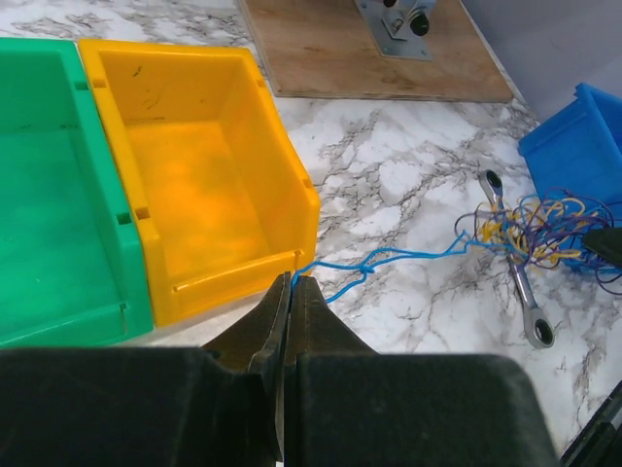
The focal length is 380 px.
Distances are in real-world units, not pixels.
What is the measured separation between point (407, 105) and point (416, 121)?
0.025 m

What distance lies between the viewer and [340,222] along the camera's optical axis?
372 mm

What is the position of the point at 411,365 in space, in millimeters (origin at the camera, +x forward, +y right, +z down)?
(32, 8, 11)

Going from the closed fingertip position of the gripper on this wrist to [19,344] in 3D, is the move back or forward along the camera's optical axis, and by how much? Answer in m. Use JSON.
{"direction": "forward", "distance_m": 0.043}

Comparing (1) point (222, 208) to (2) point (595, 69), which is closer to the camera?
(1) point (222, 208)

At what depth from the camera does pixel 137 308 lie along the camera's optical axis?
22.0cm

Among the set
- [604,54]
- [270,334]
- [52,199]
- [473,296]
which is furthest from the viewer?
[604,54]

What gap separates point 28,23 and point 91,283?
0.229 m

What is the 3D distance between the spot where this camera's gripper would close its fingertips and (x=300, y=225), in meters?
0.132

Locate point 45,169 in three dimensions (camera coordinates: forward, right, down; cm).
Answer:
(26.8, -19.1, -4.9)

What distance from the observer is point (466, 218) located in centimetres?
46.1

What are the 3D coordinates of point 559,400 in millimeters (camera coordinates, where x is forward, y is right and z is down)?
(411, 268, 177)

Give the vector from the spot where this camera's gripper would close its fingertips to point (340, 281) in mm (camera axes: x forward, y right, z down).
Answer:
(196, 31, 21)

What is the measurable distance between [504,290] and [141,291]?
0.394 metres

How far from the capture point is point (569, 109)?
1.695 ft

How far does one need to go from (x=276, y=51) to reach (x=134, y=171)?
0.855 feet

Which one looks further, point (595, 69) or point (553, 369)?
point (595, 69)

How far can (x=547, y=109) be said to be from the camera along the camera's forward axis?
661 millimetres

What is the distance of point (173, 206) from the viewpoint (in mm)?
299

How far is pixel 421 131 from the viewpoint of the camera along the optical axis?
0.489 metres

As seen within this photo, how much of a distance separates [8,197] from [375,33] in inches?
17.79

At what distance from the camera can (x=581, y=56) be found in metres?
0.607

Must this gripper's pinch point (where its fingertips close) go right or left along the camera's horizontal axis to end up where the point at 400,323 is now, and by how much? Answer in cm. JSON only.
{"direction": "right", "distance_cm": 8.8}

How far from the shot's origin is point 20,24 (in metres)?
0.306

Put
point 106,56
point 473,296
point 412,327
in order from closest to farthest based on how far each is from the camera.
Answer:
point 106,56
point 412,327
point 473,296

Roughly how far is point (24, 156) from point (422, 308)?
35.4 centimetres

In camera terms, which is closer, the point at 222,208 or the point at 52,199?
the point at 52,199
